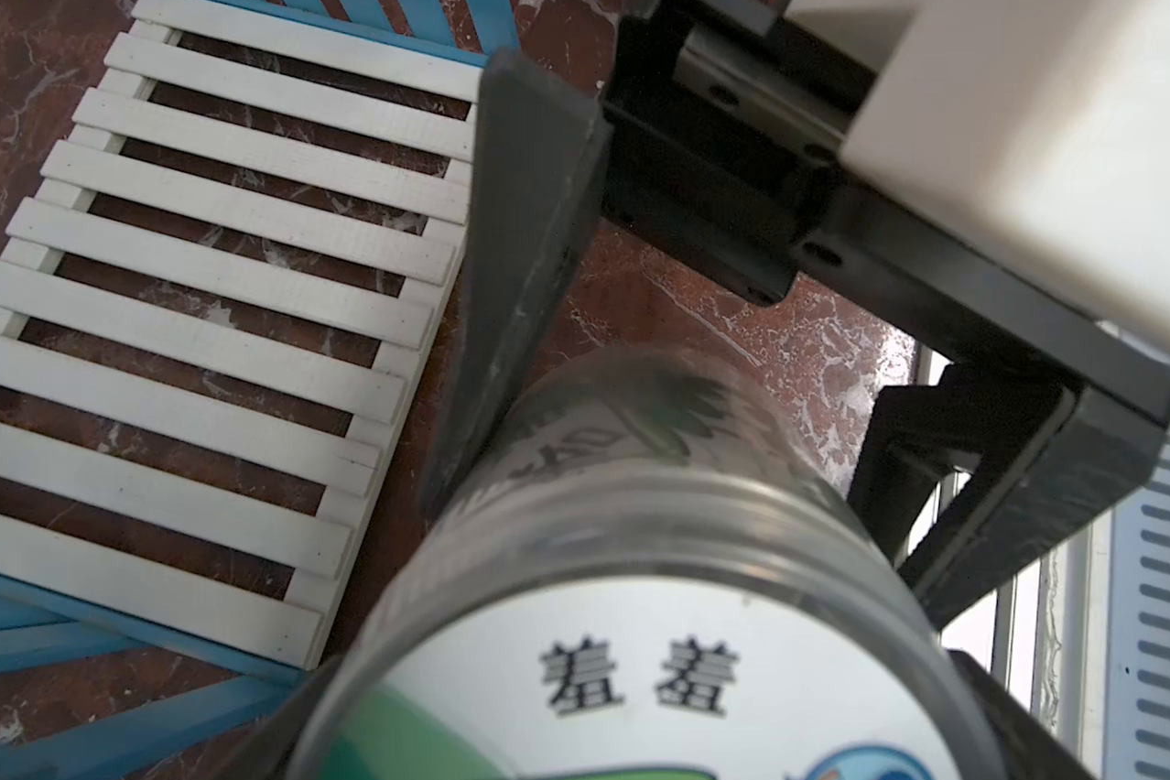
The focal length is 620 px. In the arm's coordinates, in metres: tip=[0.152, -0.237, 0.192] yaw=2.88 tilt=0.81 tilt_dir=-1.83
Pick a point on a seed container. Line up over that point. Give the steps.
Seed container: at (629, 695)
Spot straight below the gripper: (649, 685)
Offset right in the image ≈ -0.001 m
Offset up in the image ≈ 0.005 m
Image right, in the arm's axes = (cos(yaw), sin(yaw)) = (cos(2.88), sin(2.88)) = (-0.966, 0.259)
Image up, in the arm's axes = (-sin(yaw), cos(yaw)) = (-0.259, -0.966)
Move = offset right × image right + offset up × image up = -0.001 × (-0.966, 0.259) + 0.005 × (-0.259, -0.966) = (0.000, -0.005) m
Target = tip + move = (0.152, -0.237) + (0.000, -0.005) = (0.152, -0.242) m
Length of the move = √(0.000² + (-0.005)²) = 0.005 m
Lined up to begin with (within 0.02 m)? 0.005 < 0.02, so yes
